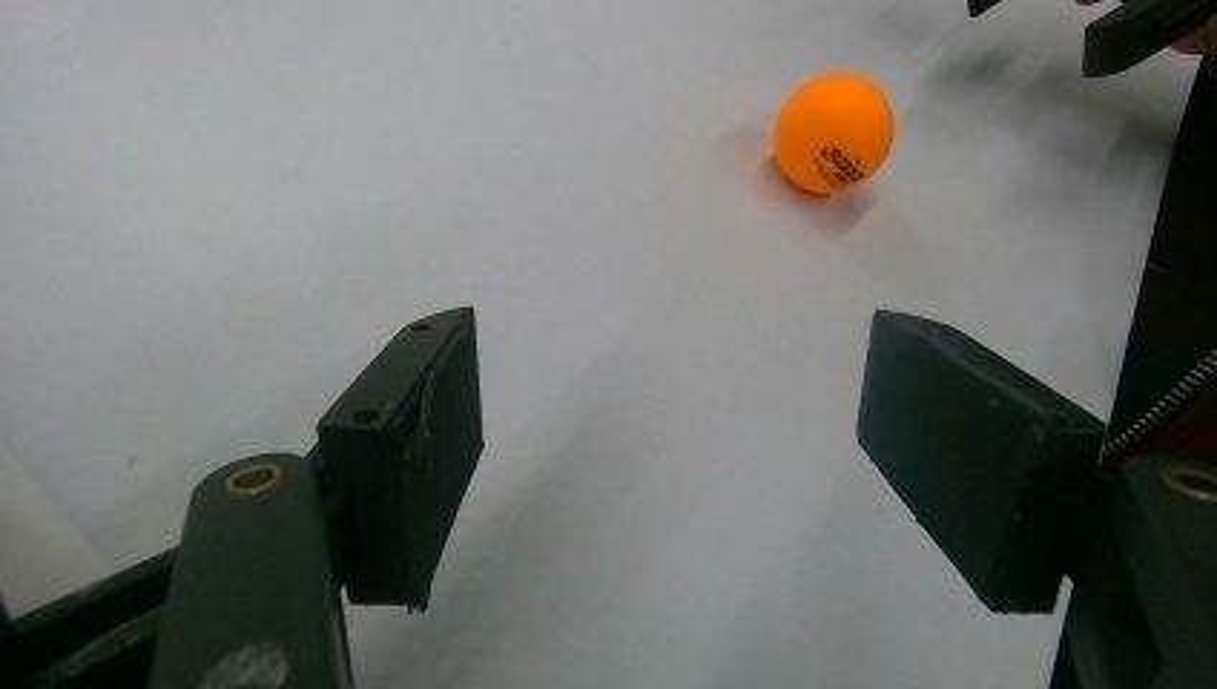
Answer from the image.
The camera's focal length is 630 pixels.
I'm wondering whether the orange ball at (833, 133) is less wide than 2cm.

no

